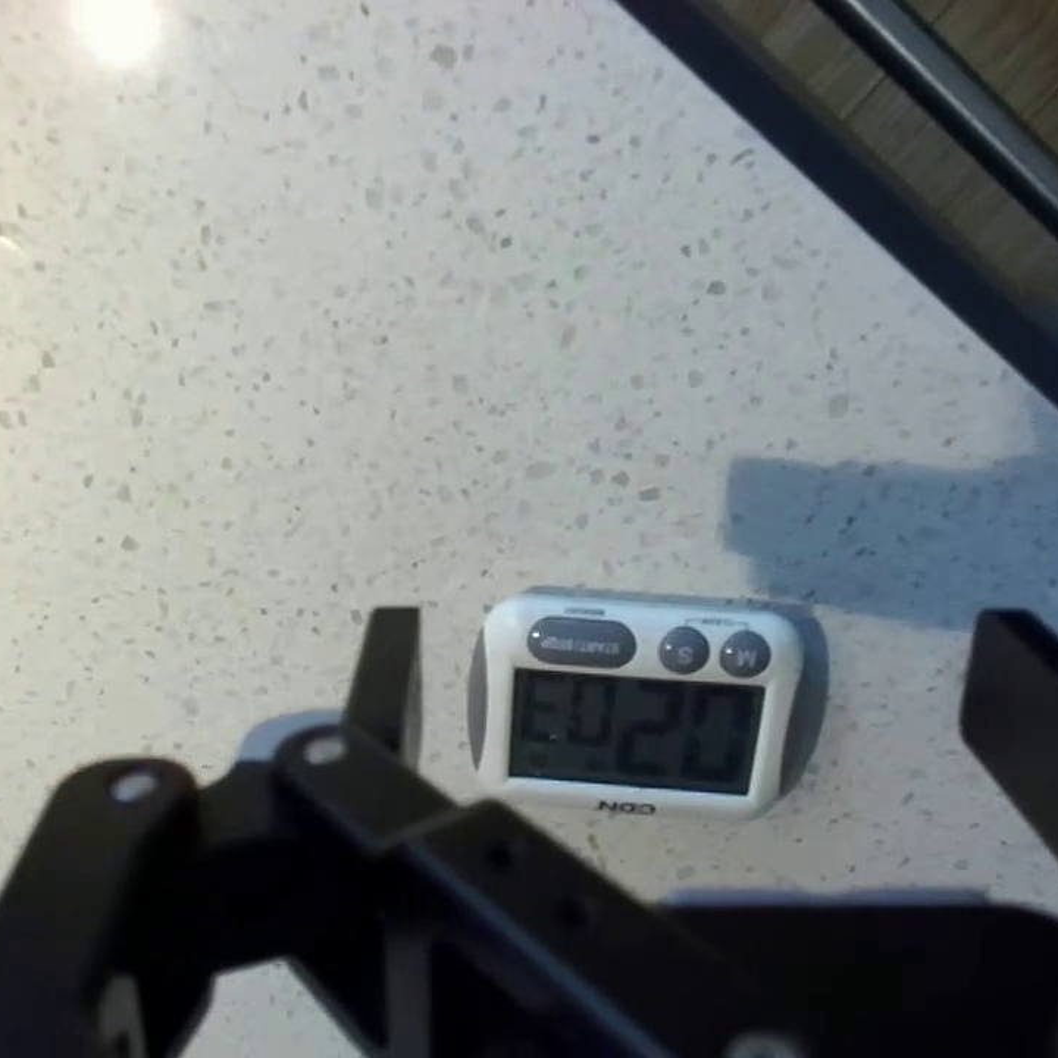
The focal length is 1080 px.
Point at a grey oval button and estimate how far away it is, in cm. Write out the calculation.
Pixel: (581, 639)
Opposite edges: (528, 637), (636, 646)
Apparent size = sqrt((636 - 528)**2 + (646 - 637)**2) = 108 px
Physical size ~ 2.7 cm
Depth = focal length * physical size / apparent size = 1080 * 2.7 / 108 = 27.0 cm
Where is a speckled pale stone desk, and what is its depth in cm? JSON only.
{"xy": [157, 368], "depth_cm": 26.7}
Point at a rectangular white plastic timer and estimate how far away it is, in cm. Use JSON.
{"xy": [638, 709], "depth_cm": 27.6}
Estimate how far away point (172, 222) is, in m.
0.252
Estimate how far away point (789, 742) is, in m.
0.291
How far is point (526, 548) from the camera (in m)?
0.278
